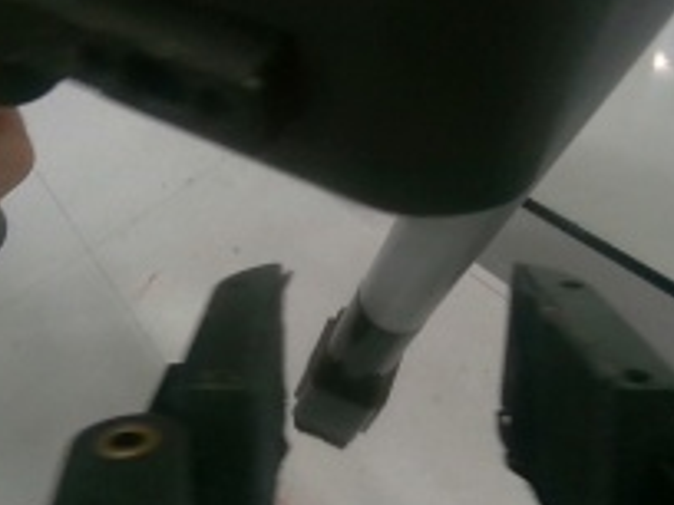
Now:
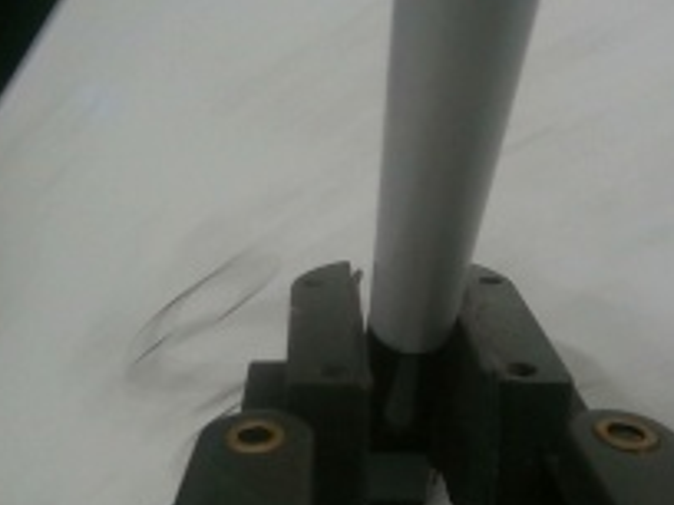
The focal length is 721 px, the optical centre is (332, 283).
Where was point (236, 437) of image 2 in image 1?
on the gripper
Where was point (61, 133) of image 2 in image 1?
out of view
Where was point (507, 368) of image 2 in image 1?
on the gripper
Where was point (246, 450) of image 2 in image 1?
on the gripper
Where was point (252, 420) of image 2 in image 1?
on the gripper
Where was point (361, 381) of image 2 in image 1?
on the gripper
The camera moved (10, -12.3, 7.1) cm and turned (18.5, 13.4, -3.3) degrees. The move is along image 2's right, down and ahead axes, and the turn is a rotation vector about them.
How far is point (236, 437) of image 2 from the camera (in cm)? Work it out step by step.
In image 1: it moves with the camera, so can't triangulate
Depth by eye ≈ 7.1 cm
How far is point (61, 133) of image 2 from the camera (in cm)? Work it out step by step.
In image 1: out of view, so can't triangulate
Depth by eye ≈ 23.2 cm
